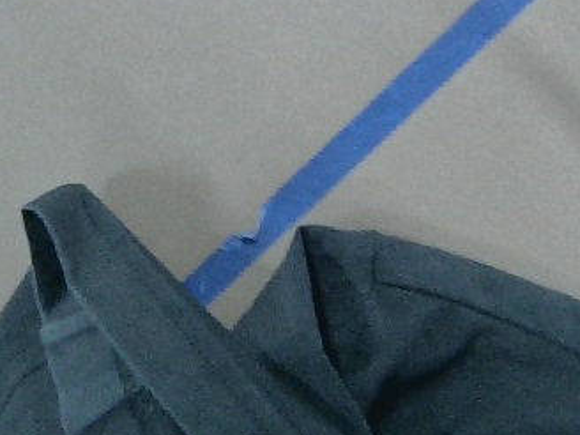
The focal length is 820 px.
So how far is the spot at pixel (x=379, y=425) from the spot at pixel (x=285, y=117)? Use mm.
86
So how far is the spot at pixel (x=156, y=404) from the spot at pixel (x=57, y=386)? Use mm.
30
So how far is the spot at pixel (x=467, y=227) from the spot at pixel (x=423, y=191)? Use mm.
15
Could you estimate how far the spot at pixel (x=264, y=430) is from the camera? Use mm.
207
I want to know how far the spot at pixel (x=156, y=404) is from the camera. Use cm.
21
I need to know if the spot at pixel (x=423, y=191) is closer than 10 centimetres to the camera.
No.
